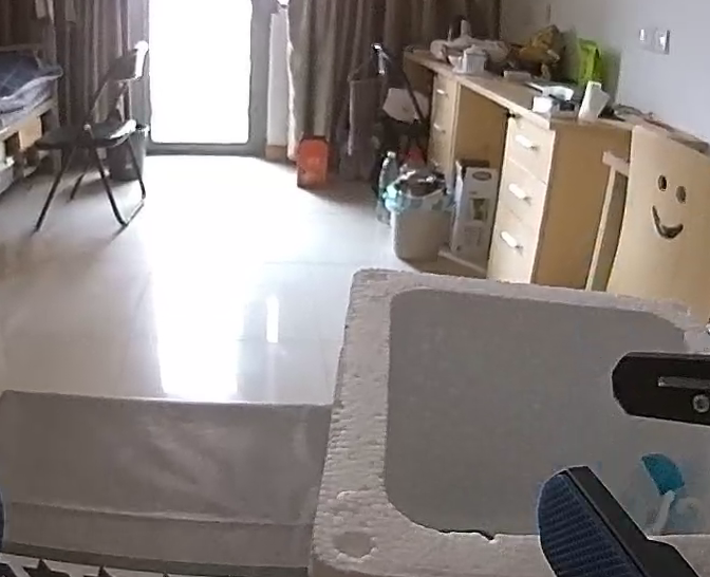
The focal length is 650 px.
Operator: Give an estimate of the distance between the spot at pixel (57, 197) and the spot at pixel (311, 574). Report lengths in feet. Roughly is fine.
Robot: 10ft
Operator: Please tell me the depth of the spot at pixel (497, 68) as seen from the camera. Report lengths in feet. Roughly is fine.
Robot: 9ft
Operator: How far is the spot at pixel (202, 19) located from the spot at pixel (125, 463)? Report lengths in feet. Roughly is fine.
Robot: 12ft
Operator: distance from camera to the spot at pixel (226, 279)? Report lengths in feet. Roughly is fine.
Robot: 8ft
Operator: Is the camera closer to the spot at pixel (685, 48) than to the spot at pixel (311, 574)? Write 1 for yes and 0 for no.
Robot: 0
Operator: For the spot at pixel (202, 19) and the spot at pixel (125, 463), whose distance to the camera is larger?
Robot: The spot at pixel (202, 19)
Operator: Find the depth of the spot at pixel (57, 197). Report lengths in feet. Roughly is fine.
Robot: 10ft
